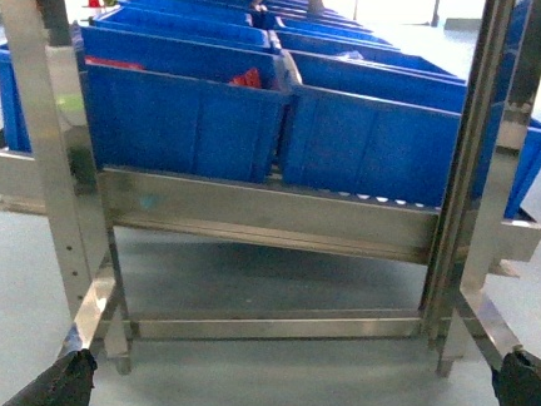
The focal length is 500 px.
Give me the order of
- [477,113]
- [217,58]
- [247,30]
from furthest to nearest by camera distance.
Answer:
1. [247,30]
2. [217,58]
3. [477,113]

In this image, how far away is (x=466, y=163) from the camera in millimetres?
782

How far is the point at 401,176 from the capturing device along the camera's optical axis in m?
0.918

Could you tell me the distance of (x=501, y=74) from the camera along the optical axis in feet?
2.250

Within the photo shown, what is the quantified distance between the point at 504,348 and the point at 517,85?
344mm

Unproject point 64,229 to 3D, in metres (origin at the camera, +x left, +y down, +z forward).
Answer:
(0.329, 0.043, 0.786)

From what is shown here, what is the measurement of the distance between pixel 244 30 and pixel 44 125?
896 millimetres

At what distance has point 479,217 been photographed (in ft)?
2.456

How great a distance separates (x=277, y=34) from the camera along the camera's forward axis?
4.923ft

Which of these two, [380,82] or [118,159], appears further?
[380,82]

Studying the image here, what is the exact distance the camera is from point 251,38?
1492 mm

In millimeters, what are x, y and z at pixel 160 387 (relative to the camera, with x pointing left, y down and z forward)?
(190, 321, 836)

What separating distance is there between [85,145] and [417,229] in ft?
1.847

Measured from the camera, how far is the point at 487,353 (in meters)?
0.691

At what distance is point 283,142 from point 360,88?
1.196 ft

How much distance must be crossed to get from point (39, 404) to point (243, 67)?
3.563 ft

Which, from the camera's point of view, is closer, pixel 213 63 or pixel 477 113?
pixel 477 113

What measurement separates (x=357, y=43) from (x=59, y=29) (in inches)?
44.65

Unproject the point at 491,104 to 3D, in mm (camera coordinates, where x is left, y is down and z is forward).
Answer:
(-301, -133, 715)

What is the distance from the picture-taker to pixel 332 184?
0.914 metres

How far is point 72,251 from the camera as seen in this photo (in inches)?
31.65

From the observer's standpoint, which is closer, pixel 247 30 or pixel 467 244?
pixel 467 244

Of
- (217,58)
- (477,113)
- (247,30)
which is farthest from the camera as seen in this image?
(247,30)
